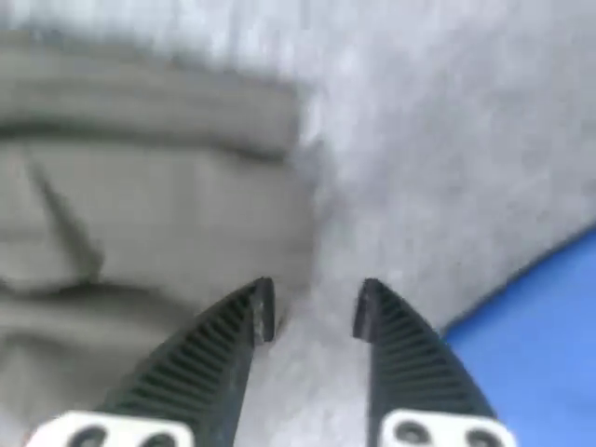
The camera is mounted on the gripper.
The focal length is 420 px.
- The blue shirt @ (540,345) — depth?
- 17.1 cm.
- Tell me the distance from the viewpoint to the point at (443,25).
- 13.6 cm.
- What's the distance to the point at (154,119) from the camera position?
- 15.0 cm.
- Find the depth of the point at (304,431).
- 21.6 cm.
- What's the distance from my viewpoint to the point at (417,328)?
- 10.6 cm.
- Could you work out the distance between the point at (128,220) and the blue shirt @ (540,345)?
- 17.2 cm.
